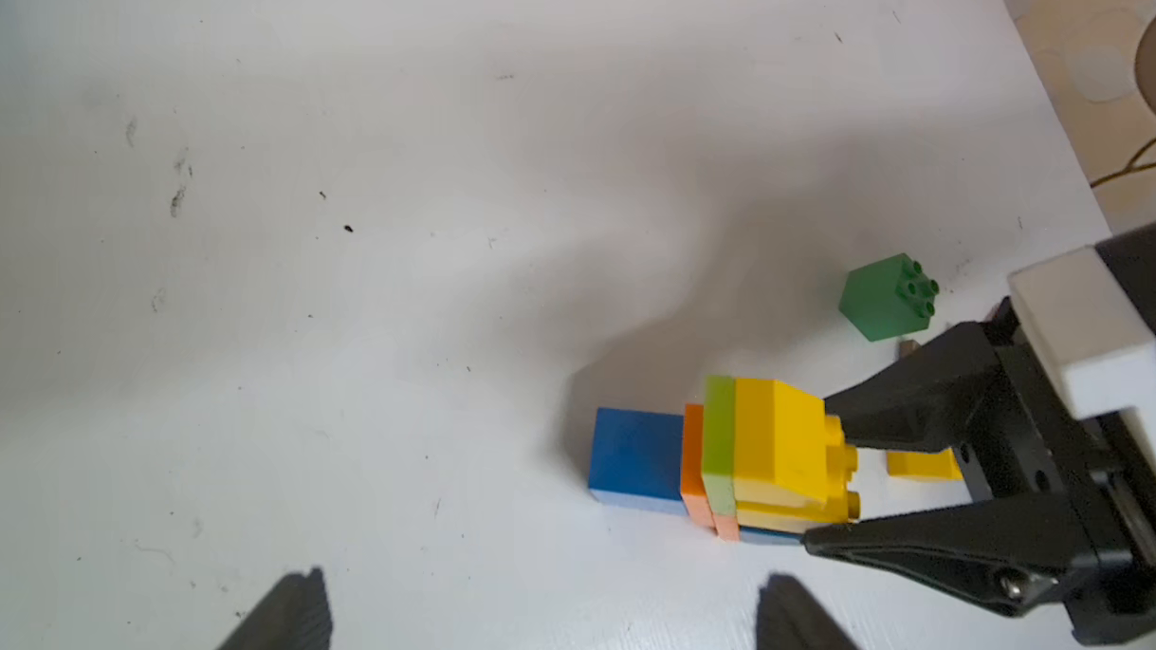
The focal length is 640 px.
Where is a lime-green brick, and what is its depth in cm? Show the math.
Location: (718, 394)
Edge pixels: (717, 376), (719, 513)
Size in pixels = sqrt((719 - 717)^2 + (513 - 376)^2) = 137 px
Physical size ≈ 4.9 cm
Depth = focal length * physical size / size in pixels = 640 * 4.9 / 137 = 22.9 cm
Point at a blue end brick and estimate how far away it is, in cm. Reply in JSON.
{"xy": [635, 460], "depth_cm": 26.5}
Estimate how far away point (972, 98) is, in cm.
56.3
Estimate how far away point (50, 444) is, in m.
0.20
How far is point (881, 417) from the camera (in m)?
0.26
